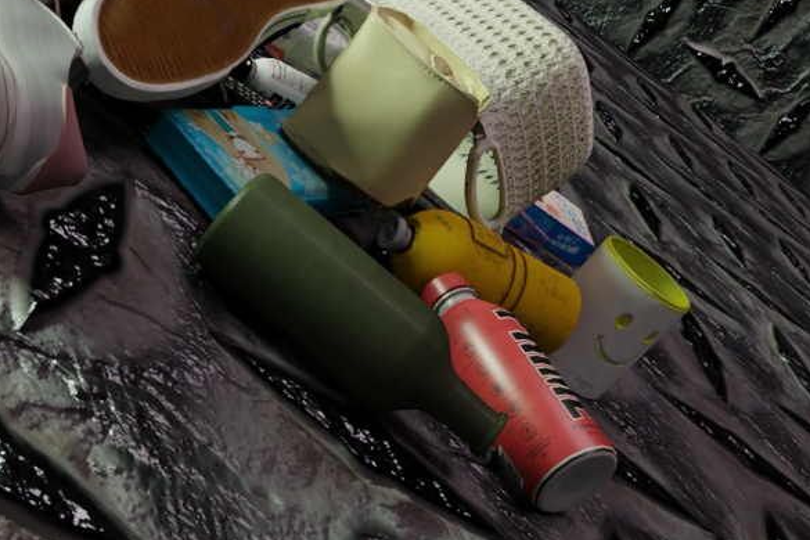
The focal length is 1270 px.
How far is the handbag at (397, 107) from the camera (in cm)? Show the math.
Edges: (439, 39), (328, 174)
Actual span ≈ 12.7 cm
Span in the image = √((439 − 328)² + (174 − 39)²) = 175 px
Depth = focal length × actual span ÷ span in the image = 1270 × 12.7 ÷ 175 = 92.2 cm
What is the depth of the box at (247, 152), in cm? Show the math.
Edges: (145, 135), (365, 208)
Actual span ≈ 17.0 cm
Span in the image = √((365 − 145)² + (208 − 135)²) = 232 px
Depth = focal length × actual span ÷ span in the image = 1270 × 17.0 ÷ 232 = 93.1 cm
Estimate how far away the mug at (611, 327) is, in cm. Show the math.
Edges: (557, 371), (662, 266)
Actual span ≈ 11.8 cm
Span in the image = √((662 − 557)² + (371 − 266)²) = 148 px
Depth = focal length × actual span ÷ span in the image = 1270 × 11.8 ÷ 148 = 101.3 cm
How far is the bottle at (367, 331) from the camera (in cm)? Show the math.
Edges: (221, 212), (497, 436)
Actual span ≈ 21.2 cm
Span in the image = √((497 − 221)² + (436 − 212)²) = 355 px
Depth = focal length × actual span ÷ span in the image = 1270 × 21.2 ÷ 355 = 75.8 cm
